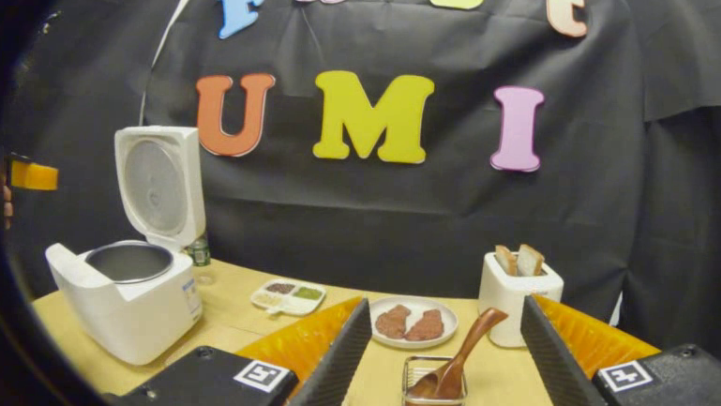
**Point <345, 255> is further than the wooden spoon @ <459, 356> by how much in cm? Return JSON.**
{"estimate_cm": 65.5}

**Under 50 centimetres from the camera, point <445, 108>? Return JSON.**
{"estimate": false}

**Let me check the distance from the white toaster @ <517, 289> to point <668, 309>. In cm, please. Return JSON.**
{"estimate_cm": 66.6}

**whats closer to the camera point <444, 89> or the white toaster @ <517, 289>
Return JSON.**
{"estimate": "white toaster @ <517, 289>"}

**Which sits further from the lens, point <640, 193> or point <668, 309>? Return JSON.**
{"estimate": "point <640, 193>"}

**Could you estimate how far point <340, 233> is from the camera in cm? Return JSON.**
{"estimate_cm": 96.4}

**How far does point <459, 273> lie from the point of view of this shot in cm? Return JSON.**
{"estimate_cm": 91.2}

